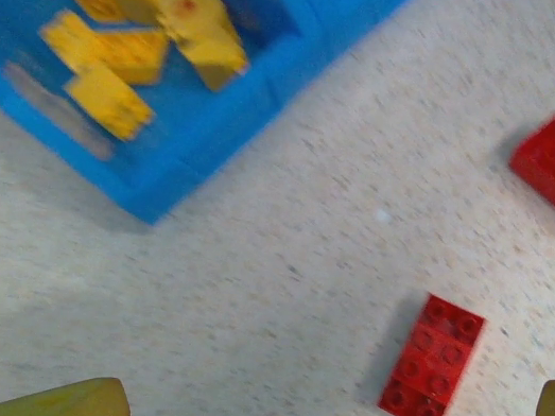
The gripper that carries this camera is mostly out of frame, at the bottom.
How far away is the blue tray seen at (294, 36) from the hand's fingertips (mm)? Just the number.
208
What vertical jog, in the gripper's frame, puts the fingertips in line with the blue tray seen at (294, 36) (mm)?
up by 75
